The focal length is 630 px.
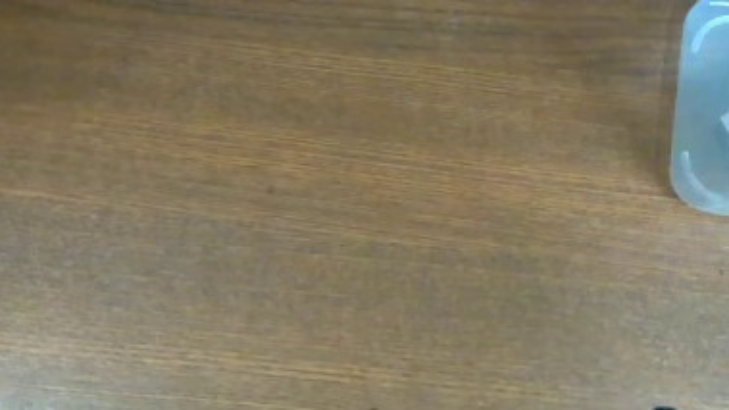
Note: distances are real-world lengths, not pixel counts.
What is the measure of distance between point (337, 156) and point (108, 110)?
0.398 ft

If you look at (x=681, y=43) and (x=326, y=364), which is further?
(x=681, y=43)

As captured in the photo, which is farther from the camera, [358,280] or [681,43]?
[681,43]

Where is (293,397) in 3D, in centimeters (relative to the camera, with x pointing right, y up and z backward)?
(-3.4, -9.2, -29.6)

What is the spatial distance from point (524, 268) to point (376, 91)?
0.381 ft

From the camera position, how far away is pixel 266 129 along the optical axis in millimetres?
320

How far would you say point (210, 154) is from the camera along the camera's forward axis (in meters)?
0.32

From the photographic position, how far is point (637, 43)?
33.2cm

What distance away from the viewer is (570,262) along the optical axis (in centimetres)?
31.0

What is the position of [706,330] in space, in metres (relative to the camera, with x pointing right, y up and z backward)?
(0.166, -0.061, -0.305)

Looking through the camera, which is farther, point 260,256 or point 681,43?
point 681,43

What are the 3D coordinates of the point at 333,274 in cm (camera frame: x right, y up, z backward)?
(-1.5, -3.4, -30.7)

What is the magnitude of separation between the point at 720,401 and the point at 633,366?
0.04 meters

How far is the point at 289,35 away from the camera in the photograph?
329mm

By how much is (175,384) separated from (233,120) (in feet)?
0.44

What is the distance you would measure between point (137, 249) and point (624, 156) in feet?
0.82

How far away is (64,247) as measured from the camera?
0.31 metres

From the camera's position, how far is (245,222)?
12.23 inches

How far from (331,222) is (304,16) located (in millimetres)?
111

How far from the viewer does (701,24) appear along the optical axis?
333mm

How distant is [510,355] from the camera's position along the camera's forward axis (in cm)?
30.1
